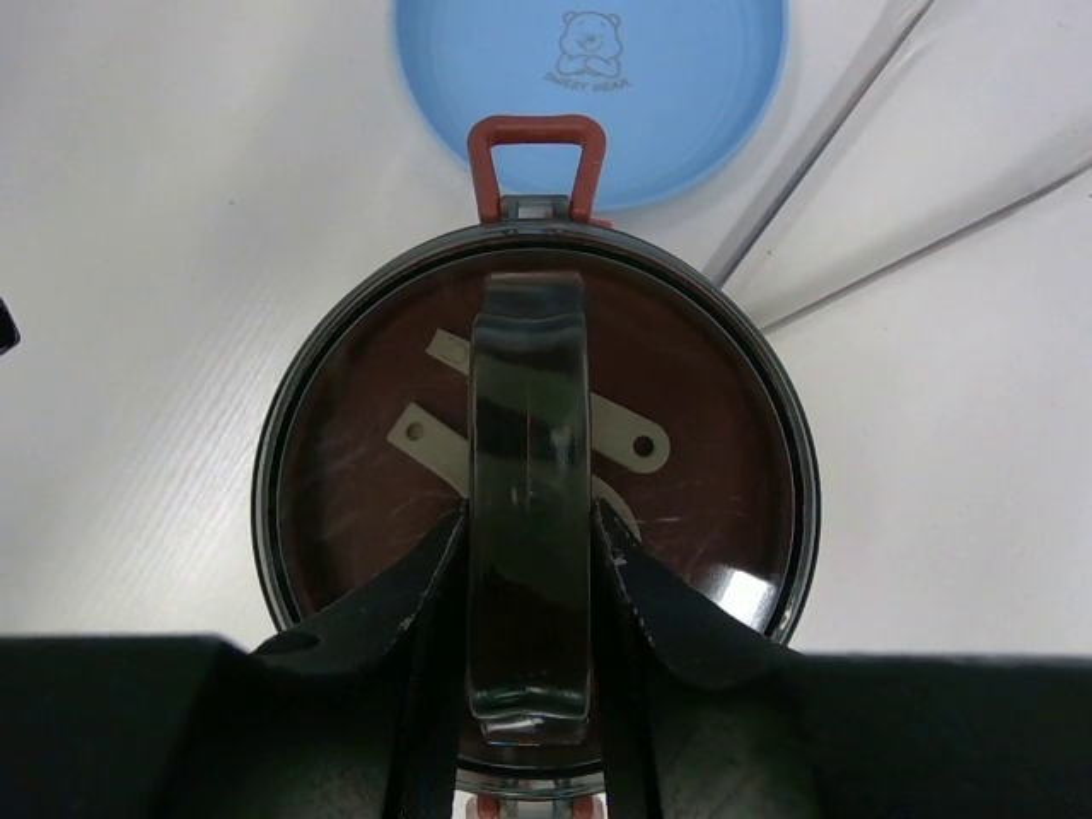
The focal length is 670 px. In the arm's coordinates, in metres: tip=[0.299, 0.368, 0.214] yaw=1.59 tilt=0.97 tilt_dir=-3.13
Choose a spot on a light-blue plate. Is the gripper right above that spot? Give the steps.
Light-blue plate: pixel (676, 77)
Where the gripper would land: (529, 506)
Gap right in the picture: about 0.075 m
Gap up in the picture: about 0.220 m
Picture right, in the arm's axes = (cos(yaw), sin(yaw)) = (cos(1.59), sin(1.59)) = (-0.019, 1.000)
Picture up, in the arm's axes = (-sin(yaw), cos(yaw)) = (-1.000, -0.019)
Move = gap right * picture right + gap up * picture up = 0.075 * (-0.019, 1.000) + 0.220 * (-1.000, -0.019) = (-0.221, 0.071) m
New position = tip + move = (0.299, 0.368) + (-0.221, 0.071) = (0.078, 0.439) m
Distance to move = sqrt((-0.221)^2 + 0.071^2) = 0.232 m
Lined up (within 0.02 m)? 0.232 >= 0.02, so no
